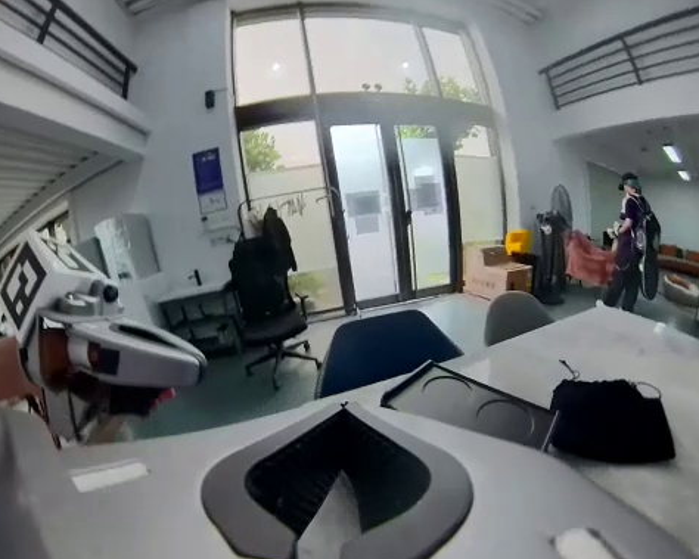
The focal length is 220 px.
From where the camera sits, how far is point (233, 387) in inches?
62.60

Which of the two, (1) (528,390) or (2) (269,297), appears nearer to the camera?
(1) (528,390)

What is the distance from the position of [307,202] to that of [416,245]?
1.399 m

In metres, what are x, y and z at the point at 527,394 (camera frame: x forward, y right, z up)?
(0.338, 0.354, -0.221)

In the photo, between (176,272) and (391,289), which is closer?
(176,272)

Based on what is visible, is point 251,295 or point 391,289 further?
point 391,289

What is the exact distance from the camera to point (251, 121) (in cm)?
212.6

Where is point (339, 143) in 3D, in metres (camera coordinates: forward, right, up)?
(2.363, -0.106, 1.553)

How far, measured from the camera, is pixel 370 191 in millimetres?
2517

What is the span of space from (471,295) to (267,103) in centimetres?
336.1

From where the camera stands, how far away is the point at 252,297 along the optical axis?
1824mm

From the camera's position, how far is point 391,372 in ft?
1.846

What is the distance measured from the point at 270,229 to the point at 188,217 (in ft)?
3.261

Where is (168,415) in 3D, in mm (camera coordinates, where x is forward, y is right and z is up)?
(1280, -1435, -1046)

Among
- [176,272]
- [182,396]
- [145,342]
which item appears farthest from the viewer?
[176,272]

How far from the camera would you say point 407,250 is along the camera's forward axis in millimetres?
2687

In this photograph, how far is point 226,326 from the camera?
2033 millimetres

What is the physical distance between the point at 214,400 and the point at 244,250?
4.274 ft

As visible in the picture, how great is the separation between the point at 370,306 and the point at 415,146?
80.74 inches

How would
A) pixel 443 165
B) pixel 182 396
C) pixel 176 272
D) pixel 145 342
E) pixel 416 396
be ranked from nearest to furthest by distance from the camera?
pixel 145 342 < pixel 416 396 < pixel 182 396 < pixel 176 272 < pixel 443 165

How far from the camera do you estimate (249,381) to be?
1.655 m

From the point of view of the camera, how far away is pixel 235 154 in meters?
2.012

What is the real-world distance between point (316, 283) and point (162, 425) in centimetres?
202.4
